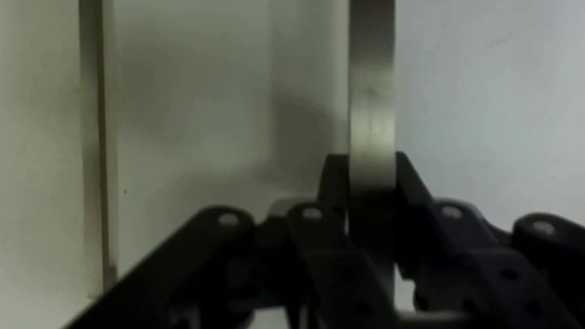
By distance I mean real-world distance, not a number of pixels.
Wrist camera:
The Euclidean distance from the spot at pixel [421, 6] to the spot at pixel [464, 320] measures 5.2 inches.
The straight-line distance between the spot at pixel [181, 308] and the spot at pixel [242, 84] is 4.1 inches.
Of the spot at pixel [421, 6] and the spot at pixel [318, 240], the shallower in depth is the spot at pixel [318, 240].
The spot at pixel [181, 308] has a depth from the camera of 3.9 inches.
